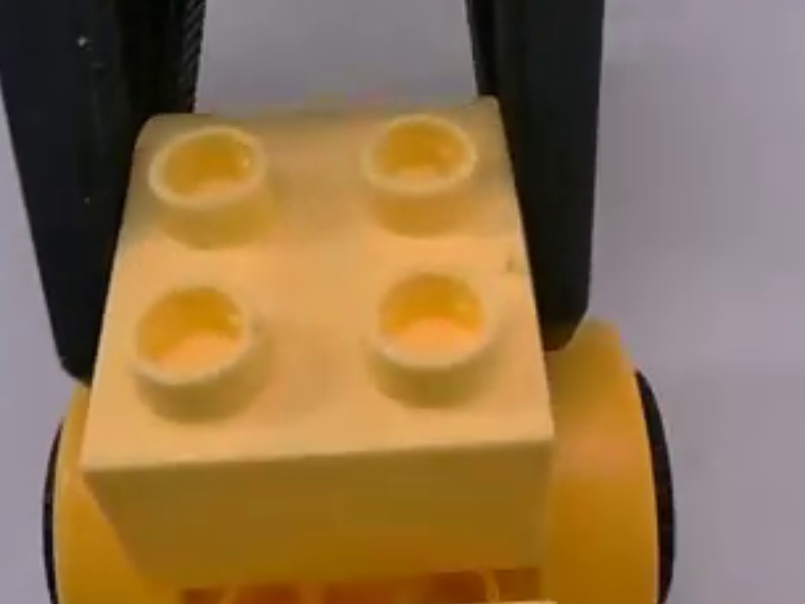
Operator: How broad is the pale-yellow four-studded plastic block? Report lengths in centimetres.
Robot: 3
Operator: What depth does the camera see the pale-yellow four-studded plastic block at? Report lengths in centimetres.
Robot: 7
